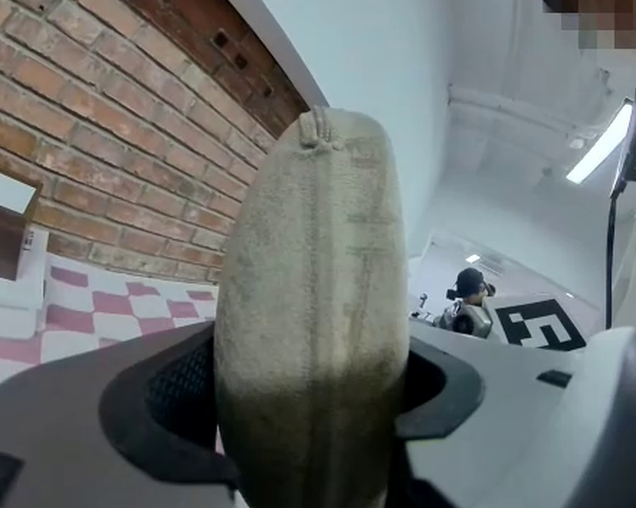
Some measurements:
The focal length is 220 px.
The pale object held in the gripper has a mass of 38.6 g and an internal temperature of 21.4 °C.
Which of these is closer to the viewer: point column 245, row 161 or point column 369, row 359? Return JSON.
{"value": "point column 369, row 359"}

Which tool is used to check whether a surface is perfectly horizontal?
A spirit level.

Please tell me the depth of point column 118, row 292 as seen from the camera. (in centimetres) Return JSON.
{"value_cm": 37.6}

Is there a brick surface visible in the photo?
Yes, a brick surface is visible in the photo.

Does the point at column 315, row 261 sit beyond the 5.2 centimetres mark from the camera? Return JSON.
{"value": true}

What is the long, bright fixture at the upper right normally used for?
It is normally used for lighting a room.

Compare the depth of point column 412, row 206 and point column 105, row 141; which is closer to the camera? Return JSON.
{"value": "point column 105, row 141"}

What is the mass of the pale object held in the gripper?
The mass of the pale object held in the gripper is 38.6 g.

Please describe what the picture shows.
A gripper holds an upright, off-white, elongated object with a seam and a darker lower part, in a room with a brick surface, a pink-and-white checked covering, and a person and a black-and-white marker in the background.

